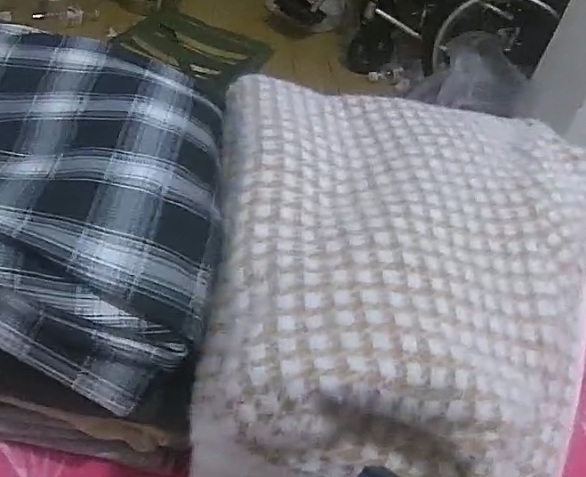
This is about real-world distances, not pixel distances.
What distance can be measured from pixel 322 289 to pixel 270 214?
6.3 cm

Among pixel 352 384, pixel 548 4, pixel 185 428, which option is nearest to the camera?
pixel 352 384

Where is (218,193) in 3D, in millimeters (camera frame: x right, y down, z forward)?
(-43, -26, 390)

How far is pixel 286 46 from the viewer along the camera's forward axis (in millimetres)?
2339

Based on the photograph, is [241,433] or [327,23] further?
[327,23]

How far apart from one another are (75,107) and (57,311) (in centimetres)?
15.5

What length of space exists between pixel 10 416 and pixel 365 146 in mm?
276

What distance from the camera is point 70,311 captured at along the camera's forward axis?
307 millimetres

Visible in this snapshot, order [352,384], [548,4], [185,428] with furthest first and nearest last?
[548,4]
[185,428]
[352,384]

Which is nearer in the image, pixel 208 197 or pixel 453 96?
pixel 208 197

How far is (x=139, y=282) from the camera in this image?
32.1 centimetres

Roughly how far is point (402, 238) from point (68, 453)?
0.241 meters

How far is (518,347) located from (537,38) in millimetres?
1981

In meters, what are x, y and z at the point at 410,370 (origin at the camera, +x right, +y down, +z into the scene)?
(0.049, 0.052, 0.266)

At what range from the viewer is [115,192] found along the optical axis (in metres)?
0.347

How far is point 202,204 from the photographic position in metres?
0.369

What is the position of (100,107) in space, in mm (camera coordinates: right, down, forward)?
(-118, -84, 402)

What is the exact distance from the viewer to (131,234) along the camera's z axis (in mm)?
333

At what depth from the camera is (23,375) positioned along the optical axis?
32.6 centimetres

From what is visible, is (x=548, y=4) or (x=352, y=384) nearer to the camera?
(x=352, y=384)

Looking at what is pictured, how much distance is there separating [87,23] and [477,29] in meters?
1.273

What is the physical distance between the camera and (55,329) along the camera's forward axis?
31.0cm

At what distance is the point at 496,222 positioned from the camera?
14.44 inches
